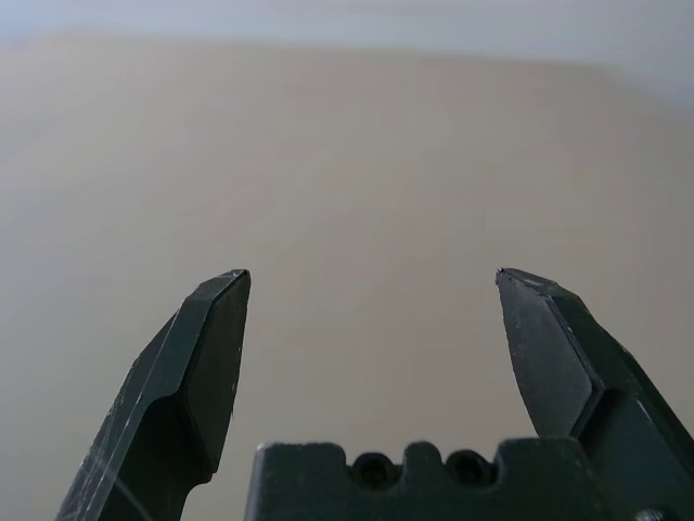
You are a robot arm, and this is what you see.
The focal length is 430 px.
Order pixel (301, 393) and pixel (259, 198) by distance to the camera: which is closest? pixel (301, 393)
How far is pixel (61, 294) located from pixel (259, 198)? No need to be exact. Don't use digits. one hundred fifty-eight millimetres
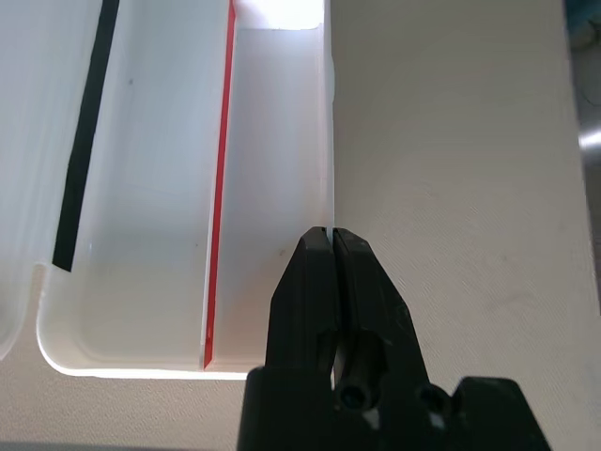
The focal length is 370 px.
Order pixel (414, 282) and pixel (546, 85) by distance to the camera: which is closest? pixel (414, 282)
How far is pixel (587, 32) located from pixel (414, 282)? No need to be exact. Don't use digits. one hundred thirty-eight millimetres
